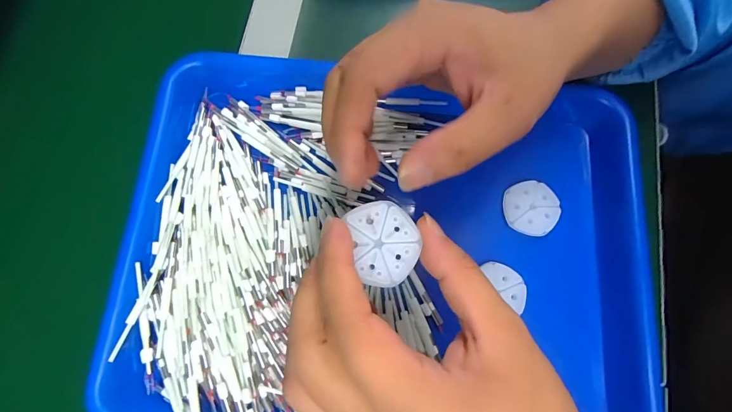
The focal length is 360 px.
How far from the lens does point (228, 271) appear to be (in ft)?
0.76

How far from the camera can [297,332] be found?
0.15 meters

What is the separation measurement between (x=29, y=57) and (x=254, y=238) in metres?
0.67

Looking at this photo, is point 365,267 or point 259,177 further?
point 259,177

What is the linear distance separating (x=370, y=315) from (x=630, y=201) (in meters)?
0.25

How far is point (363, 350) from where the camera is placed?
13.2 centimetres

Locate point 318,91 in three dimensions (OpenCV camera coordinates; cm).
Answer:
(-3.5, -8.4, 26.7)

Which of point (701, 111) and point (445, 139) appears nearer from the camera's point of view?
point (445, 139)

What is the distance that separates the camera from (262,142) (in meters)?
0.26

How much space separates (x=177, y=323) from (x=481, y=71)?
21.7 centimetres

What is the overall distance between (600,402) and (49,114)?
2.922 ft

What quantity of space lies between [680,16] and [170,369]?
1.206 ft

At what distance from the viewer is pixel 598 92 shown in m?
0.26

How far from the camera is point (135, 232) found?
9.29 inches

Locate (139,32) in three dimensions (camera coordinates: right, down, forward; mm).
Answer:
(-409, -313, 654)

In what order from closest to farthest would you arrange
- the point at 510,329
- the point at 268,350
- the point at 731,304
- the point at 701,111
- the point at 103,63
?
the point at 510,329 → the point at 268,350 → the point at 731,304 → the point at 701,111 → the point at 103,63

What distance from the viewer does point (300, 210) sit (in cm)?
25.0

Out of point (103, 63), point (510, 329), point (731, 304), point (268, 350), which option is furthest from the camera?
point (103, 63)

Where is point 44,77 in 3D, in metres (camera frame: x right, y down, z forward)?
(-0.561, -0.224, 0.632)

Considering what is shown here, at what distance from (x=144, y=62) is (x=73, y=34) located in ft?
0.35

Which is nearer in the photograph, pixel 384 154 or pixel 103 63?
pixel 384 154

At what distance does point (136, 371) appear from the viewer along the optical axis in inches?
8.97

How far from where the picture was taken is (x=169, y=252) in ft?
0.76
